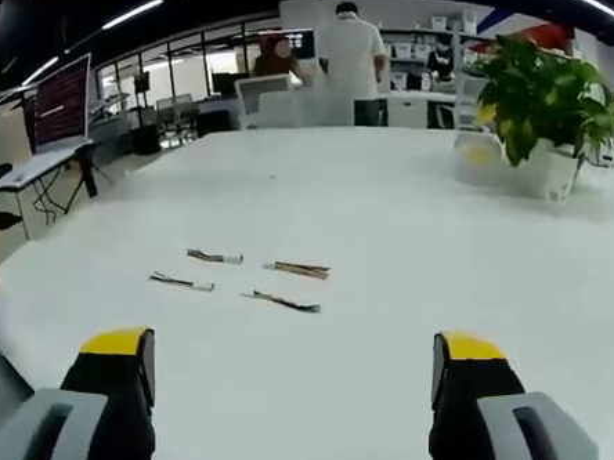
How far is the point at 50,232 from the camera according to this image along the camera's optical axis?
0.483 m

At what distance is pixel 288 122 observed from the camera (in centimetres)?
123.3

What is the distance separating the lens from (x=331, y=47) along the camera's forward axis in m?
2.174

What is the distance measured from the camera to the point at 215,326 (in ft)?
0.921

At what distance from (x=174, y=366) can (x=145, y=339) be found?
0.172 metres

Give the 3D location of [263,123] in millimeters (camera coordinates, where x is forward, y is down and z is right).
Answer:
(1274, -488, -197)

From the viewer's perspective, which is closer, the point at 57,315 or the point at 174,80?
the point at 57,315

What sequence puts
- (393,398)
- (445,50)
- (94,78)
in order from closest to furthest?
(393,398) < (445,50) < (94,78)

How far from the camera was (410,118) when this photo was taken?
262.3 cm

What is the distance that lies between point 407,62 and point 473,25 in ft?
5.386

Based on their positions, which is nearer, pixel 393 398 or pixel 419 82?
pixel 393 398

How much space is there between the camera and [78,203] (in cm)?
62.2

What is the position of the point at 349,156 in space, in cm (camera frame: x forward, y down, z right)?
(75.9, -19.4, 11.4)

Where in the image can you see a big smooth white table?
(389, 203)

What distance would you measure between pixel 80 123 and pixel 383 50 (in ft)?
7.978

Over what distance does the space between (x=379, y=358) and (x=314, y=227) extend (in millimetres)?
245

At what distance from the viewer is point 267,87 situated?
206.8 cm

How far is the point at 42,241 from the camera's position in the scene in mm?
448
